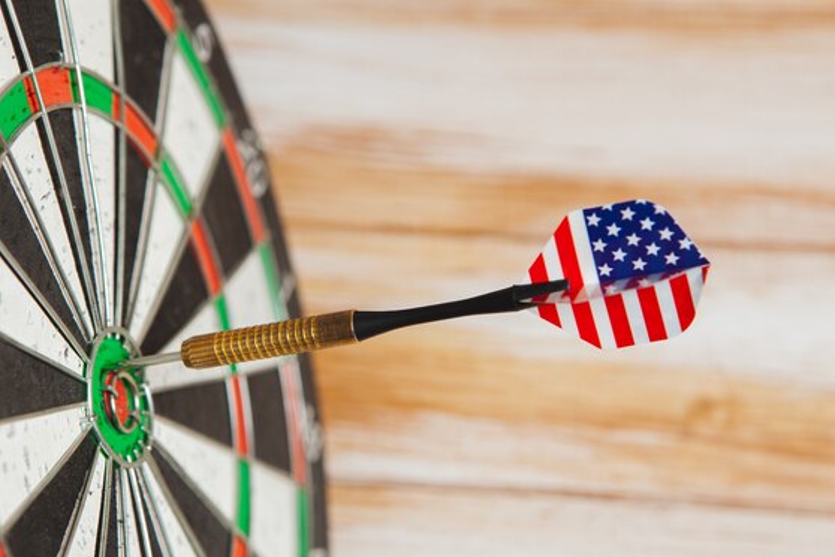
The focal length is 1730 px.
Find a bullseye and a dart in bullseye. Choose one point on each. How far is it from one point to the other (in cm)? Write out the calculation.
Bullseye: pixel (120, 399), depth ≈ 43.8 cm
Dart in bullseye: pixel (563, 285), depth ≈ 41.4 cm
Gap across the image ≈ 11.4 cm
Depth gap = 43.8 − 41.4 = 2.4 cm
Total distance = √(gap across the image² + depth gap²) = √(11.4² + 2.4²) = 11.6 cm
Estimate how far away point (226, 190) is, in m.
0.533
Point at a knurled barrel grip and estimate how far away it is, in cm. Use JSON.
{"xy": [270, 340], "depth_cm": 42.3}
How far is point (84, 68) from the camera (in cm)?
44.4
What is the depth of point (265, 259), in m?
0.561
